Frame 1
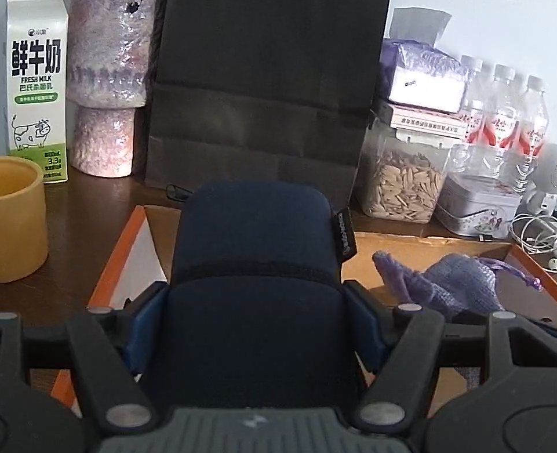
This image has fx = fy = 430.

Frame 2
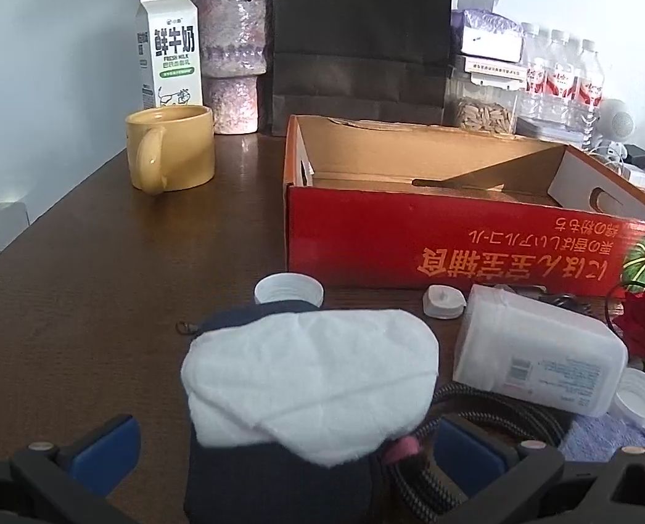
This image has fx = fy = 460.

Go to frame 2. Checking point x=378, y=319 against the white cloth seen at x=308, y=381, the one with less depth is the white cloth seen at x=308, y=381.
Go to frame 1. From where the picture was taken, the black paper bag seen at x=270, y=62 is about 46.3 cm away.
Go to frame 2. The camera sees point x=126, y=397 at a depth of 21.0 cm.
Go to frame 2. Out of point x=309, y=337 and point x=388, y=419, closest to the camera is point x=388, y=419.
